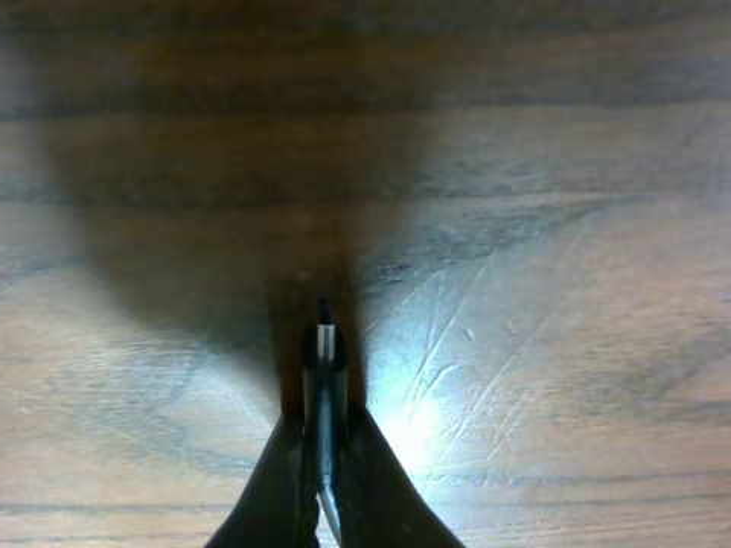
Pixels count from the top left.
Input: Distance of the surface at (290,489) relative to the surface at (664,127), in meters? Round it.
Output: About 0.07 m apart.
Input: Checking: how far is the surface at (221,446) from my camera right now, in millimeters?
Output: 97 mm, roughly.
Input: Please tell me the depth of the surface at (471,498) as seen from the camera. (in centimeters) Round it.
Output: Somewhere near 12 cm.
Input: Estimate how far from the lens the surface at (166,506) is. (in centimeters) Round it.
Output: That's 11 cm.
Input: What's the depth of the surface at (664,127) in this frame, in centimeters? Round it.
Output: 6 cm, roughly.
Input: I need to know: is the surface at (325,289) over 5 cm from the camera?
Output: yes
